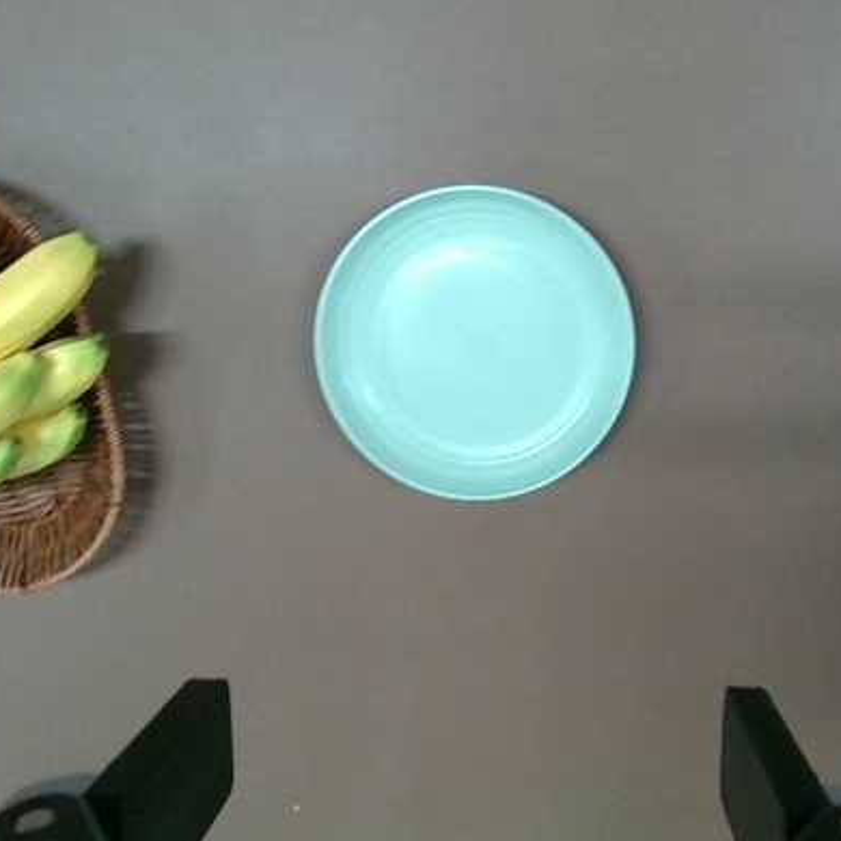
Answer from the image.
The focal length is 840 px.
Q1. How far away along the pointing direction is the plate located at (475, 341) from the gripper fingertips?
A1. 0.386 metres in the pointing direction.

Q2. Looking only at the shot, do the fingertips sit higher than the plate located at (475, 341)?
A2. No.

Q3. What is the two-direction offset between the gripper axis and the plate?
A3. I'd say 0.026 metres left and 0.079 metres up.

